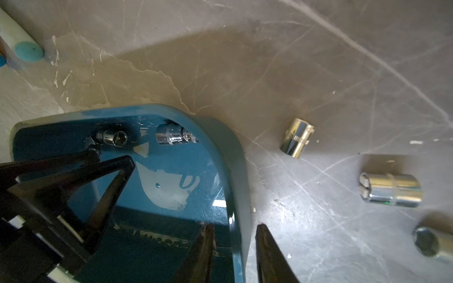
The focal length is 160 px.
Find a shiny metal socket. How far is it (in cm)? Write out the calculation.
Location: (390, 190)
Edge pixels: (390, 204), (391, 174)
Apparent span = √((391 − 390)² + (204 − 174)²) = 30 px
Actual span ≈ 1.8 cm
Depth = focal length × actual span / apparent span = 160 × 1.8 / 30 = 9.6 cm
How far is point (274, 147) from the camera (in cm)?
13.7
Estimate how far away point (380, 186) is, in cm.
10.4
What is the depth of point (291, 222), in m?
0.15
